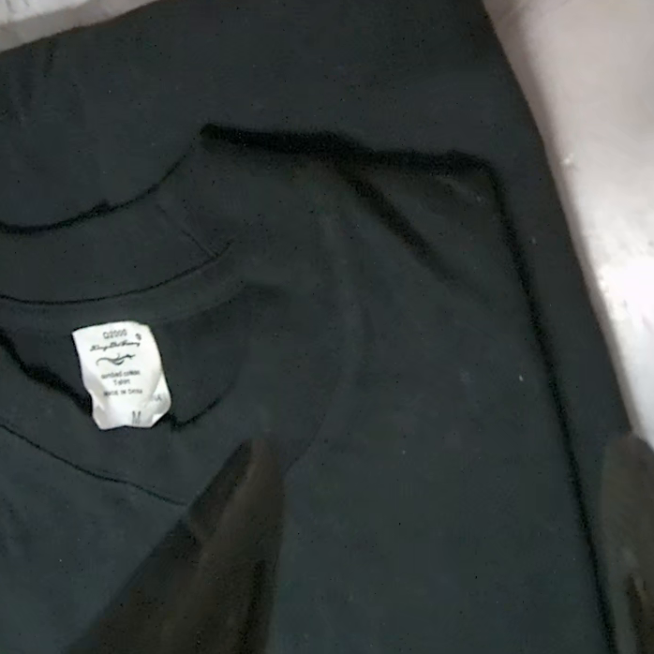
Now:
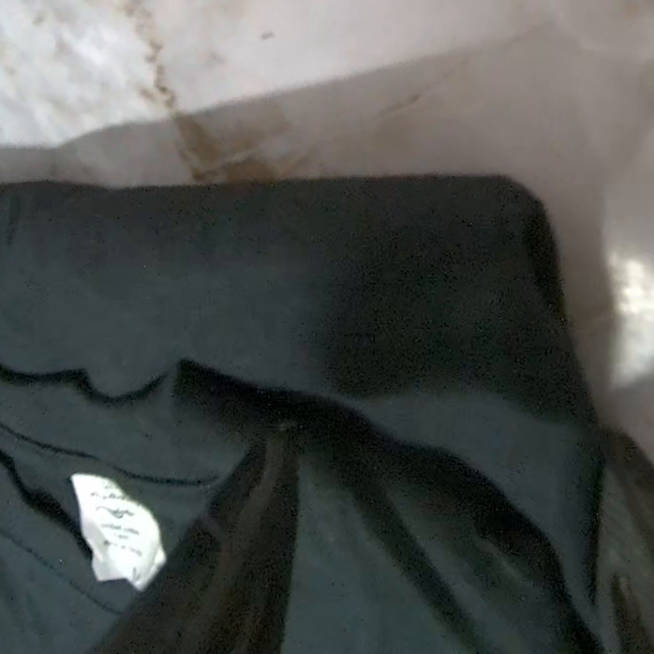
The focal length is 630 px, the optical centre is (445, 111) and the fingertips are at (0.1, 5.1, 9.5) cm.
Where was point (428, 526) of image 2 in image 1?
[403, 185]
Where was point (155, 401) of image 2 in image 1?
[174, 182]
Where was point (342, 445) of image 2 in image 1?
[338, 157]
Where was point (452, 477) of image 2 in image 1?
[417, 155]
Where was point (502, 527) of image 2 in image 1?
[456, 168]
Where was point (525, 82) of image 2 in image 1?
out of view
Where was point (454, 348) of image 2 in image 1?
[413, 40]
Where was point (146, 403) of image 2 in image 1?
[165, 188]
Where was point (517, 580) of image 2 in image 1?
[470, 196]
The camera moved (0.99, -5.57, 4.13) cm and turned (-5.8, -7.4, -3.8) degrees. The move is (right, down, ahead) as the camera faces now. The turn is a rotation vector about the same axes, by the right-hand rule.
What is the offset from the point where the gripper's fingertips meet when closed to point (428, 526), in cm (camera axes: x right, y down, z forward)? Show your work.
Match in image 1: (403, 185)
Lens distortion: small
Corrected for the turn = (403, 185) rotated by (5.8, 7.4, 3.8) degrees = (482, 121)
Shift in y = 121 - 526 = -405 px
Pixels from centre = 121 - 111 = 10 px
Depth = (focal length * move down - pixels from centre * move ahead) / shift = (630 * (-5.57) - 10 * 4.13) / (-405) = (-3509.1 - 41.3) / (-405) = -3550.4 / (-405) = 8.8 cm
Right of the camera ≈ -0.2 cm
Down from the camera ≈ 5.4 cm
Offset = (right, down, depth) - fingertips = (-0.2, 5.4, 8.8) - (0.1, 5.1, 9.5) = (-0.3, 0.3, -0.7) cm
Would the fingertips close on that exact spot? yes
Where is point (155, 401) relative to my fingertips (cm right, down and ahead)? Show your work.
Match in image 1: (174, 182)
Lens distortion: small
Corrected for the turn = (174, 182) rotated by (5.8, 7.4, 3.8) degrees = (265, 102)
Shift in y = 102 - 401 = -299 px
Pixels from centre = 102 - 111 = -9 px
Depth = (focal length * move down - pixels from centre * move ahead) / shift = (630 * (-5.57) - (-9) * 4.13) / (-299) = (-3509.1 - (-37.17)) / (-299) = -3471.93 / (-299) = 11.6 cm
Right of the camera ≈ -5.4 cm
Down from the camera ≈ 5.0 cm
Offset = (right, down, depth) - fingertips = (-5.4, 5.0, 11.6) - (0.1, 5.1, 9.5) = (-5.5, -0.1, 2.1) cm
Would the fingertips close on that exact spot? no
